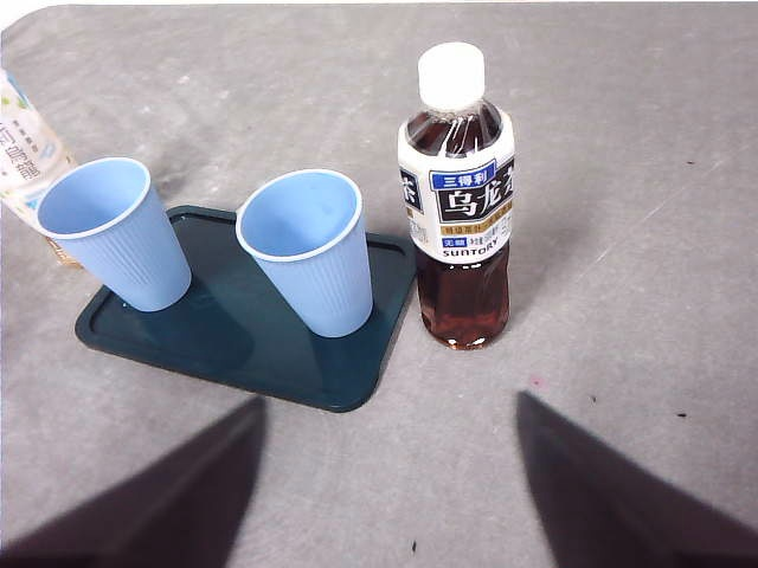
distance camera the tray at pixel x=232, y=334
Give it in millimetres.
422
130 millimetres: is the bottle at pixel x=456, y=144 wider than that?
No
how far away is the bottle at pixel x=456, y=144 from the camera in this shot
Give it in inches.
10.0
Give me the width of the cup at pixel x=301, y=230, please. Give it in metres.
0.073
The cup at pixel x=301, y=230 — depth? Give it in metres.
0.388
